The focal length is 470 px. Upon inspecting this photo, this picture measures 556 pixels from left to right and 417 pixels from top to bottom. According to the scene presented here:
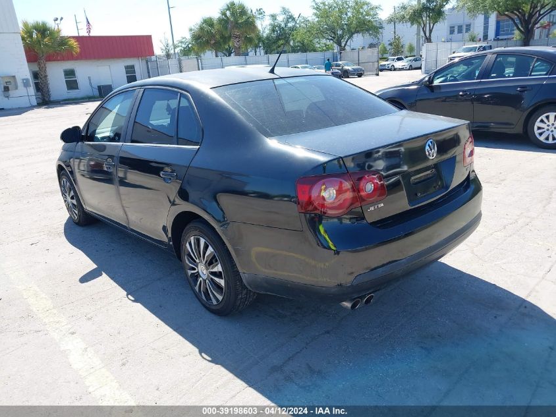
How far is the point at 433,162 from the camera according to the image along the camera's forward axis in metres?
3.02

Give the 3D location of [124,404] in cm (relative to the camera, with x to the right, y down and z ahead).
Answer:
(-88, 113, 268)

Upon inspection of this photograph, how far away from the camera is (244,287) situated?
3256 mm

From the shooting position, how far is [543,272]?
3.76 m

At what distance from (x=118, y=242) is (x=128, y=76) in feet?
122

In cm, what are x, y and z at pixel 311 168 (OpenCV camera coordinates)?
(19, -22, 260)

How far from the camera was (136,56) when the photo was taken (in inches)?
1499

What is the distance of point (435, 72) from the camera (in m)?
8.90

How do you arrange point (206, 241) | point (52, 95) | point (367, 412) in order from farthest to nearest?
point (52, 95) > point (206, 241) > point (367, 412)

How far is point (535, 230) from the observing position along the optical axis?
4.55 meters

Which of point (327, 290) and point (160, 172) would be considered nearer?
point (327, 290)

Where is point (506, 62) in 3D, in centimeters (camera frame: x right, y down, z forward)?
(394, -251, 802)

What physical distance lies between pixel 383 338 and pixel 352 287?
681mm

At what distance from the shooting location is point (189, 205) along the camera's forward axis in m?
3.31

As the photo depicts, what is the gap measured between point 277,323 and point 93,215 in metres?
2.75

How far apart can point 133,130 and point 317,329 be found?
2.32m

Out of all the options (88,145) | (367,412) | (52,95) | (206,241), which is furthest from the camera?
(52,95)

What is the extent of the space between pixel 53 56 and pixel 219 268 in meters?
35.7

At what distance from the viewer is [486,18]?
77.0m

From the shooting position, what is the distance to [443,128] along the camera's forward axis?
10.3ft

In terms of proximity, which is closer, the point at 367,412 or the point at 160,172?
the point at 367,412

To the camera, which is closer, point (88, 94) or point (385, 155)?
point (385, 155)

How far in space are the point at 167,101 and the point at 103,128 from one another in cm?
125
